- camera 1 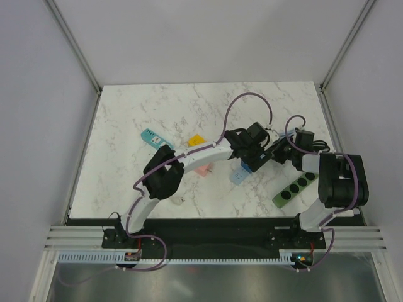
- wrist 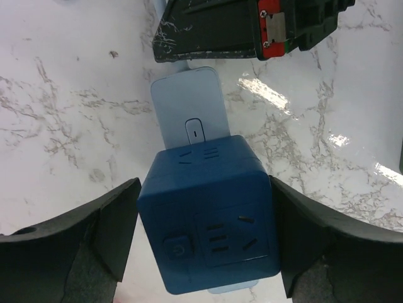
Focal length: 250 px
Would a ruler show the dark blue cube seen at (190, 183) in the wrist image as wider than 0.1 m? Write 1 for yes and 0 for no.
0
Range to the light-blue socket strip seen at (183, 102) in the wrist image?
0.147 m
